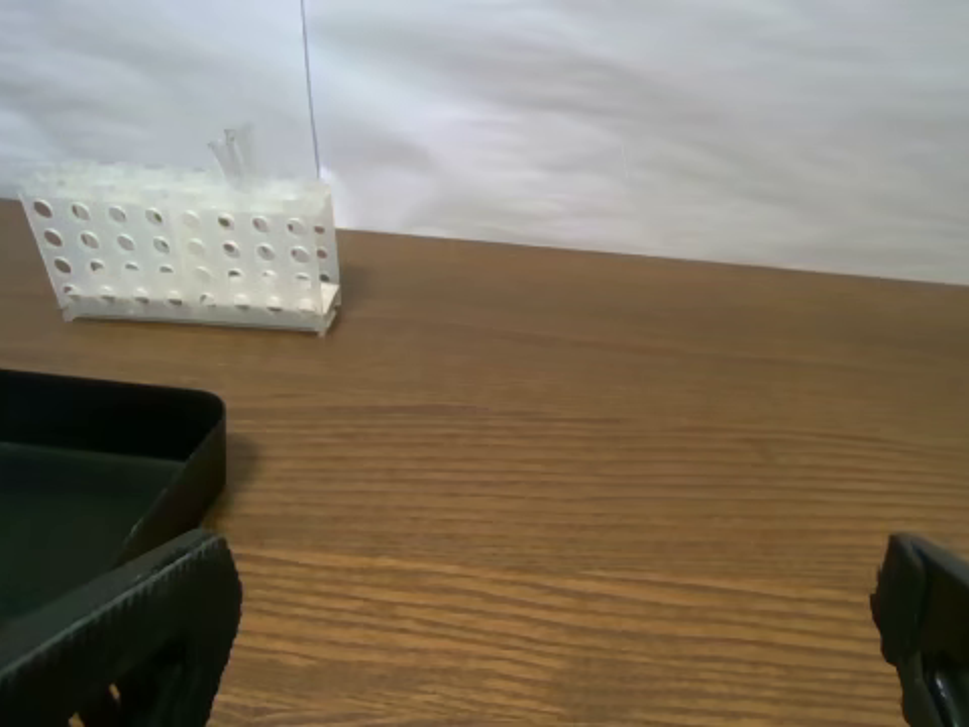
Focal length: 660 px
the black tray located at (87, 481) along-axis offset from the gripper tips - 184 mm
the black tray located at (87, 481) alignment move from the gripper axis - 237 mm to the left and 131 mm down
